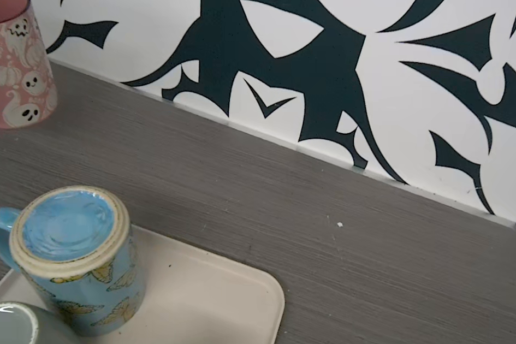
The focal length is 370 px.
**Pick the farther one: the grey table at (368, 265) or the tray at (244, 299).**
The grey table.

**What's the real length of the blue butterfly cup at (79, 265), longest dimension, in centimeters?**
13 cm.

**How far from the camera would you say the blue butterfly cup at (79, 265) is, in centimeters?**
28 cm.

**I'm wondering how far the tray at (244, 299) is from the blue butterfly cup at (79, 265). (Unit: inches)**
7 in.

